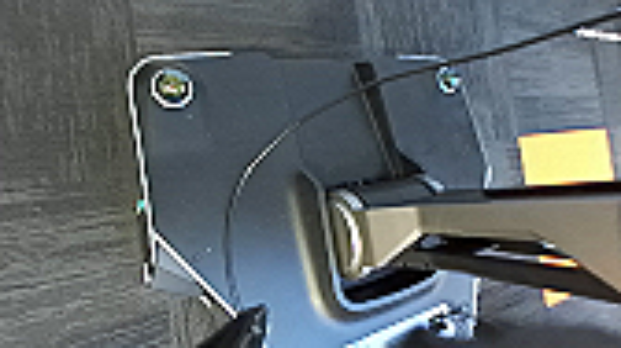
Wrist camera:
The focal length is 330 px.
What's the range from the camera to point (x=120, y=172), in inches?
About 26 in from the camera.
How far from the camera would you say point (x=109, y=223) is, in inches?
Roughly 26 in from the viewpoint.
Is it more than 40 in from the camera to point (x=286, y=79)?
no
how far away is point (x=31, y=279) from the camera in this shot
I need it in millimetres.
599 mm from the camera.
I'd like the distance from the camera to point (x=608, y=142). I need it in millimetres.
I'd say 1458 mm.
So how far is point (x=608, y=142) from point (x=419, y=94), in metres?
Roughly 1.37 m.
